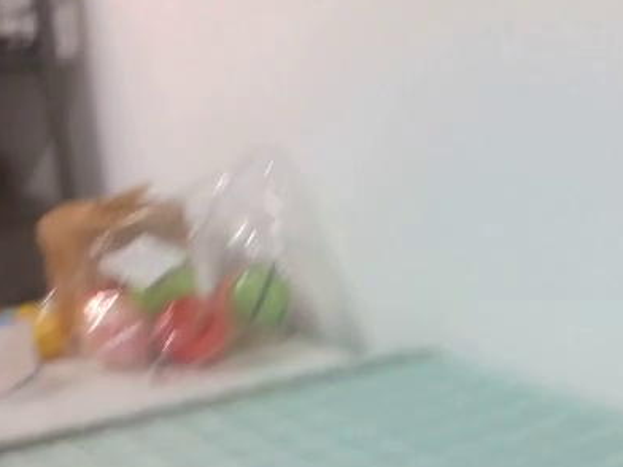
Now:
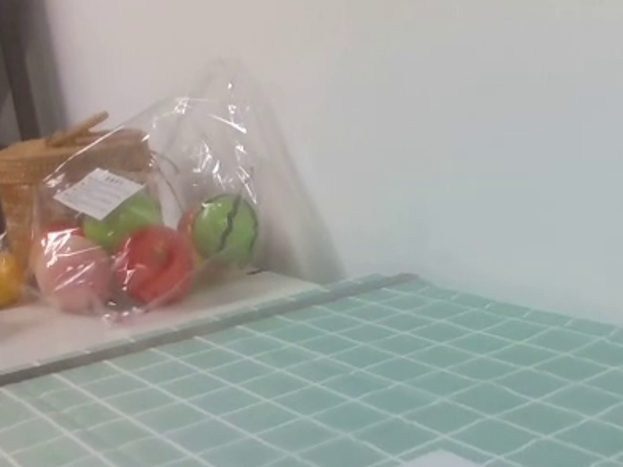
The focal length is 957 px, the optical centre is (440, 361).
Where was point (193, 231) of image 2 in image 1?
[229, 300]
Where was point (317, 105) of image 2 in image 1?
[353, 188]
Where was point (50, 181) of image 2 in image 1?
[96, 247]
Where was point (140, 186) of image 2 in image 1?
[181, 255]
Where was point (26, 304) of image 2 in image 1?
[69, 359]
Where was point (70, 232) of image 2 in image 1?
[115, 296]
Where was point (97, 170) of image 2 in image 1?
[141, 239]
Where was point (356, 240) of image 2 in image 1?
[383, 314]
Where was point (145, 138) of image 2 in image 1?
[185, 211]
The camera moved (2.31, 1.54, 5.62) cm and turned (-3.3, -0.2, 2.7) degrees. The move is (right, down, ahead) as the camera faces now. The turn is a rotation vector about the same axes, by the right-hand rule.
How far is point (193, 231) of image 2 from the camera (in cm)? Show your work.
In image 1: (229, 300)
Lens distortion: small
Corrected for the turn = (229, 300) rotated by (3.3, 0.2, -2.7) degrees = (227, 254)
Parallax in x = 227 - 193 = 34 px
Pixels from centre = 227 - 440 = -213 px
Depth = (focal length * move right - pixels from centre * move ahead) / parallax = (957 * 2.31 - (-213) * 5.62) / 34 = (2210.67 - (-1197.06)) / 34 = 3407.73 / 34 = 100.2 cm
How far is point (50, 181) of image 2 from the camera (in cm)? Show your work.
In image 1: (96, 247)
Lens distortion: small
Corrected for the turn = (96, 247) rotated by (3.3, 0.2, -2.7) degrees = (91, 207)
Parallax in x = 91 - 50 = 41 px
Pixels from centre = 91 - 440 = -349 px
Depth = (focal length * move right - pixels from centre * move ahead) / parallax = (957 * 2.31 - (-349) * 5.62) / 41 = (2210.67 - (-1961.38)) / 41 = 4172.05 / 41 = 101.8 cm
